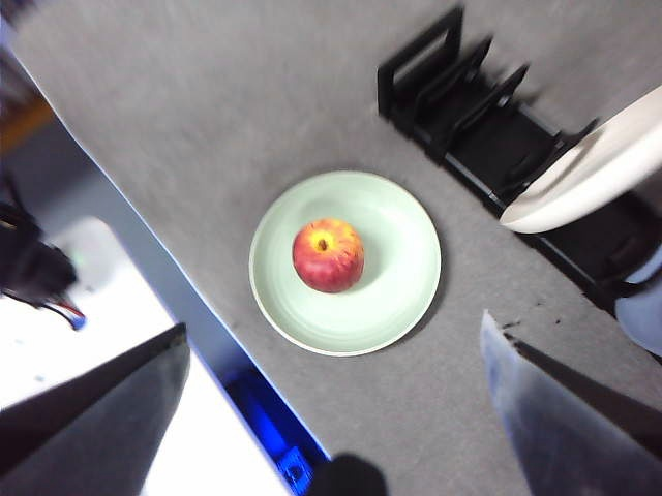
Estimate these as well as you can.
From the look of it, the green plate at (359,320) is 47.9 cm from the camera.
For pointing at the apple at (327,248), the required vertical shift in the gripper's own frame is down.
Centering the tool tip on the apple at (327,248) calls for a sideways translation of 1.1 cm left.
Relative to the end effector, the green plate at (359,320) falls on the right.
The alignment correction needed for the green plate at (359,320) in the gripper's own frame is 2.2 cm right and 17.2 cm down.
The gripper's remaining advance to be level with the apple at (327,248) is 29.8 cm.
